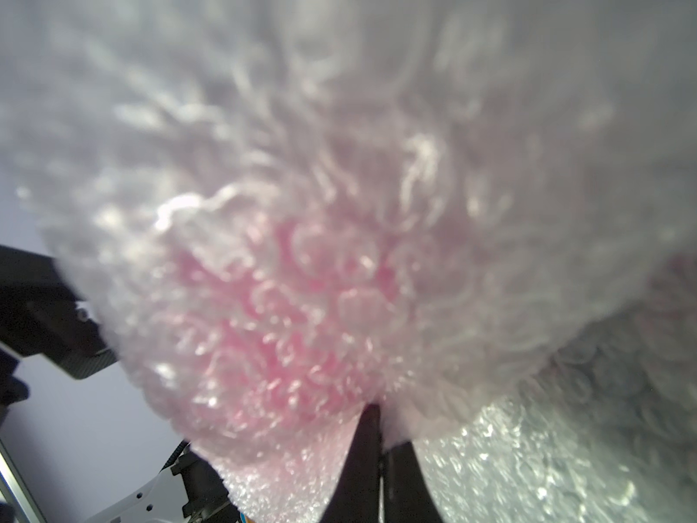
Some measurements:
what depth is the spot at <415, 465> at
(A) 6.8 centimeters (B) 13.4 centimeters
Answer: A
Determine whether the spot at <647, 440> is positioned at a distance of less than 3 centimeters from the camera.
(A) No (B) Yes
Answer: A
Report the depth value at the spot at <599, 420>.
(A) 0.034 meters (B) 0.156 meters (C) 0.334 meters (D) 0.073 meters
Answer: D
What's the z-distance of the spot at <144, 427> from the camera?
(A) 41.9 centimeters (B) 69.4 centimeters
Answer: B
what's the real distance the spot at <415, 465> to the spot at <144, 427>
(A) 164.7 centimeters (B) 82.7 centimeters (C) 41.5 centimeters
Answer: B
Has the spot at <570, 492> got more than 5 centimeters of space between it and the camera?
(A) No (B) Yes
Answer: B
